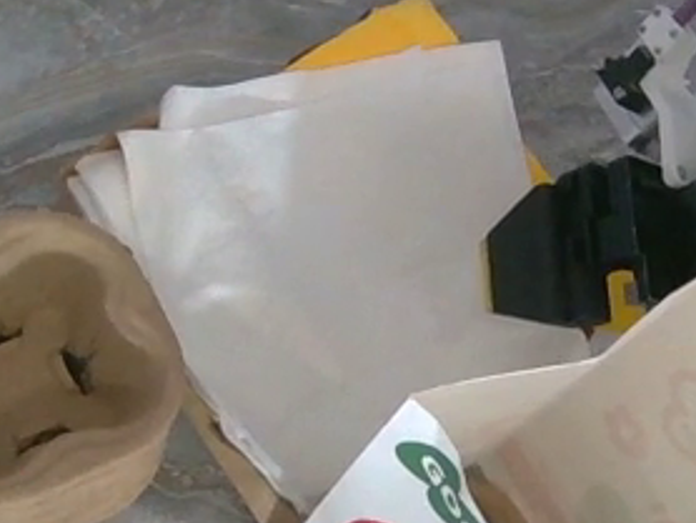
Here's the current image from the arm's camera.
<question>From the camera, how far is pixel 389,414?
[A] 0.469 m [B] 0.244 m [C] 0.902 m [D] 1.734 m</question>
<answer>A</answer>
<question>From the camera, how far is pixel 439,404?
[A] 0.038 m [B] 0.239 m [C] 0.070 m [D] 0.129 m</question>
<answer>B</answer>
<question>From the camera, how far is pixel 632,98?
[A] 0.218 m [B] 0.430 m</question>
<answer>B</answer>
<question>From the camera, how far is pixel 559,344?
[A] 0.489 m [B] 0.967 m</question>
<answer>A</answer>
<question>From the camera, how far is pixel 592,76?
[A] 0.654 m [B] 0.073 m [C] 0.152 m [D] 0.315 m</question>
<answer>A</answer>
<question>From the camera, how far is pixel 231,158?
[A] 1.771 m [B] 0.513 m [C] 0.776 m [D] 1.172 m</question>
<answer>B</answer>
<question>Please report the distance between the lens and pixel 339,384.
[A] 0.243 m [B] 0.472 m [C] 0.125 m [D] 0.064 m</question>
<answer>B</answer>
